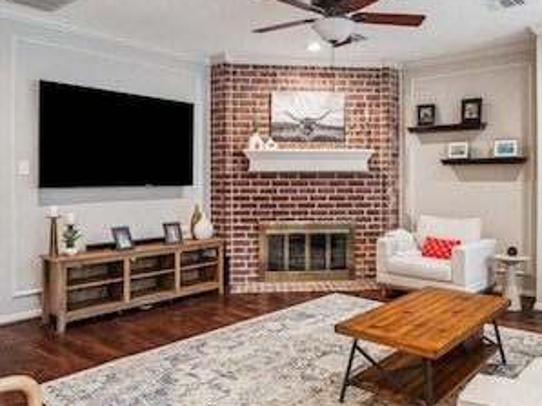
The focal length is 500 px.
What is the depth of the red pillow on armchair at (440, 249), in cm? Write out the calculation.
Endpoints: (424, 240), (460, 244)
Physical size ≈ 34.1 cm
Size in pixels = √((460 − 424)² + (244 − 240)²) = 36 px
Distance from the camera = focal length × physical size ÷ size in pixels = 500 × 34.1 ÷ 36 = 473.6 cm
